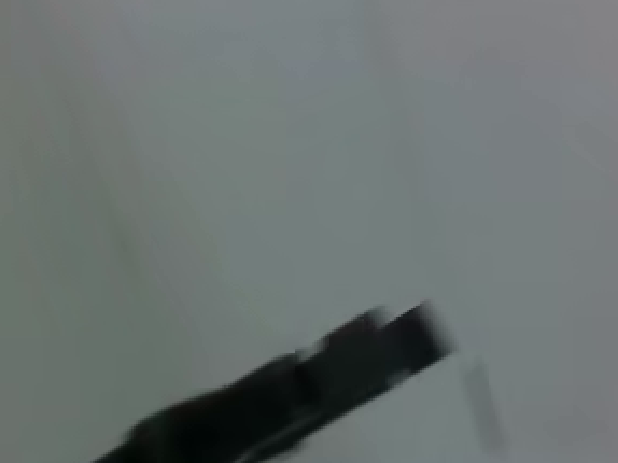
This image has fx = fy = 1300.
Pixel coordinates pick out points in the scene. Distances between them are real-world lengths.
- spatial distance point (586, 248) to point (414, 227): 13.8 cm
- point (586, 248) depth estimate: 52.8 cm
- foreground pick, point (65, 177) vs point (414, 227): point (414, 227)
- point (24, 433) z-depth: 113.6 cm
- depth offset point (132, 399) relative to point (468, 44): 60.9 cm
